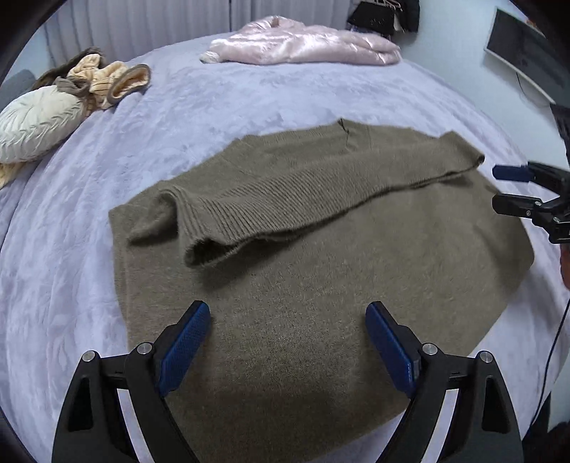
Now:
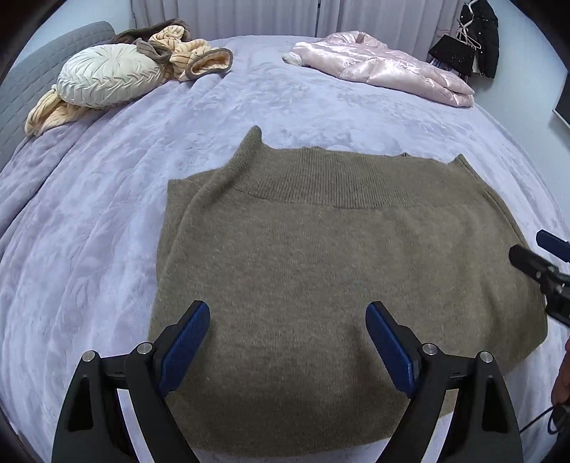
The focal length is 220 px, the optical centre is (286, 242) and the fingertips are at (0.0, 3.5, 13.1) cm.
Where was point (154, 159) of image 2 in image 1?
[92, 194]
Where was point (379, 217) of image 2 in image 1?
[338, 196]
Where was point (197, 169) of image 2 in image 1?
[134, 192]
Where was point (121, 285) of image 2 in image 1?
[94, 333]
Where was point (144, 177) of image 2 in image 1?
[86, 216]
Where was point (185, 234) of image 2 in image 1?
[138, 259]
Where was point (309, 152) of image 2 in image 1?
[242, 144]
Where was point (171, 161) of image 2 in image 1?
[107, 191]
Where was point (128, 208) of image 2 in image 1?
[78, 252]
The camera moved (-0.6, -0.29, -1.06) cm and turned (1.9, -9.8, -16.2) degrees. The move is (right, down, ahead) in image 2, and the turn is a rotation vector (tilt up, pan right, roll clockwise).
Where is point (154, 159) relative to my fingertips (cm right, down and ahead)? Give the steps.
Match in image 1: (92, 194)
Lens distortion: too large to triangulate
Depth by eye ~ 22.1 cm
Right of the camera ~ -16.2 cm
Down from the camera ~ -10.3 cm
Offset = (right, down, depth) - fingertips = (-16.2, -10.3, 22.1) - (0.0, 3.5, 13.1) = (-16.2, -13.8, 9.0) cm
Is that point where the fingertips would close? no
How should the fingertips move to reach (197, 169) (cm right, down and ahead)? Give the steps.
Match in image 1: (134, 192)
Lens distortion: too large to triangulate
Depth by eye ~ 22.4 cm
Right of the camera ~ -10.1 cm
Down from the camera ~ -8.2 cm
Offset = (right, down, depth) - fingertips = (-10.1, -8.2, 22.4) - (0.0, 3.5, 13.1) = (-10.1, -11.7, 9.3) cm
Is that point where the fingertips would close? no
